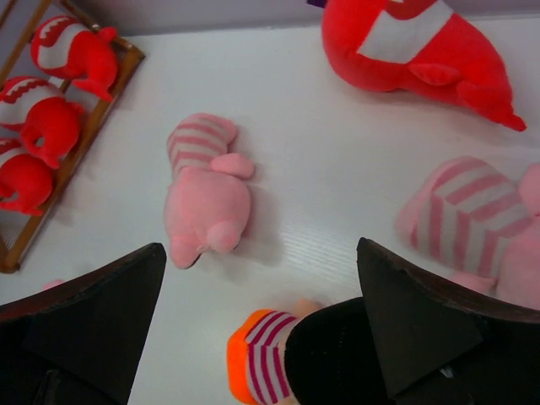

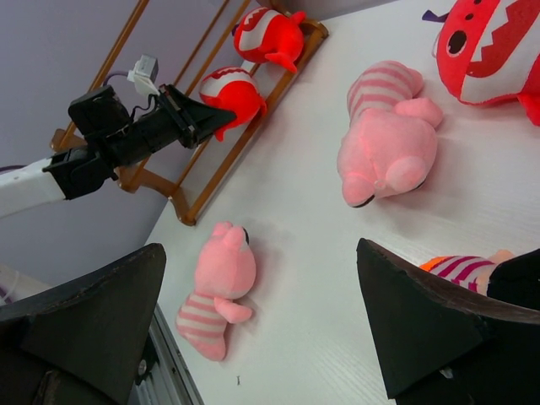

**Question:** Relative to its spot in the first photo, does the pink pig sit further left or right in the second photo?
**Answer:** right

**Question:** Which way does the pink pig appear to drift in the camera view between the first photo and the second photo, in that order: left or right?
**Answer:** right

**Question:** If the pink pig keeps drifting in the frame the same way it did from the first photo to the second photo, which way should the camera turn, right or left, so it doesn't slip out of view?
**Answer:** right

